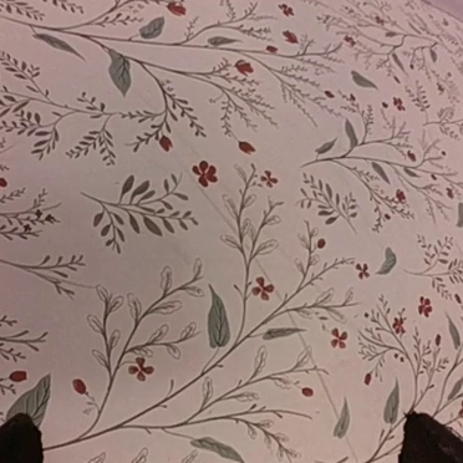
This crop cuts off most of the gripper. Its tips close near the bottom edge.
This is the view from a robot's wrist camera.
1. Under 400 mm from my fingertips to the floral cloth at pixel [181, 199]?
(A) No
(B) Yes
B
